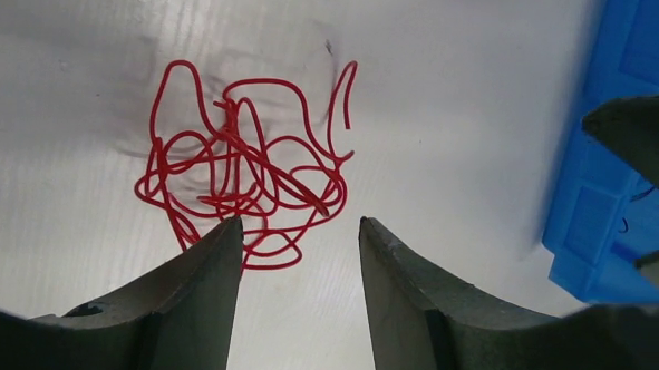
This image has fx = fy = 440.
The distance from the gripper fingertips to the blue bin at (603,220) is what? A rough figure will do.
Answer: approximately 28 centimetres
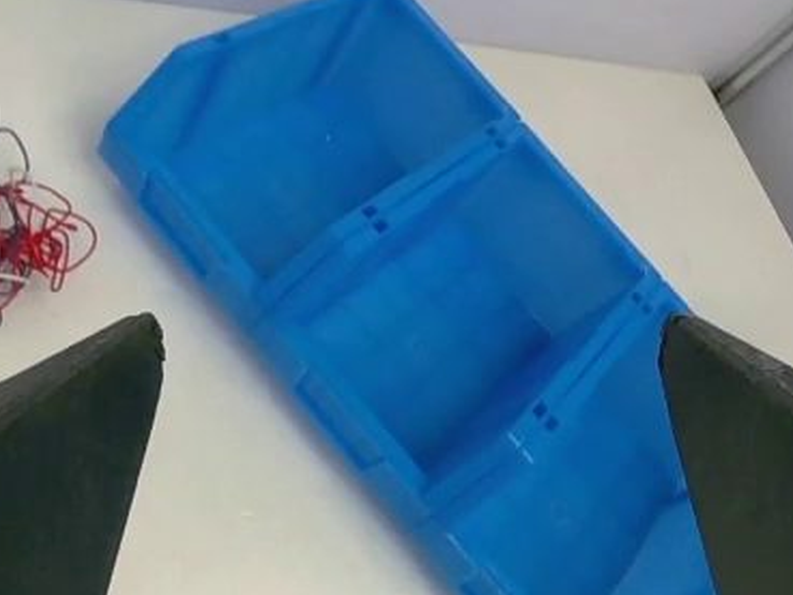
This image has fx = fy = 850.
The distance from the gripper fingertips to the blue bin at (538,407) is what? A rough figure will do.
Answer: approximately 36 centimetres
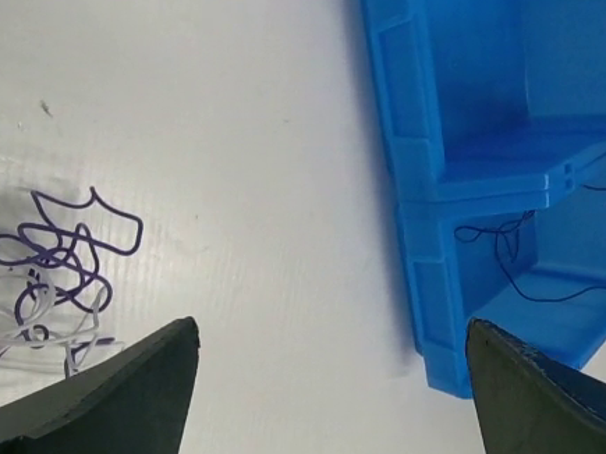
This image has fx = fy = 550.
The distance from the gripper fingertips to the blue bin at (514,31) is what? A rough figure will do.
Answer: approximately 43 centimetres
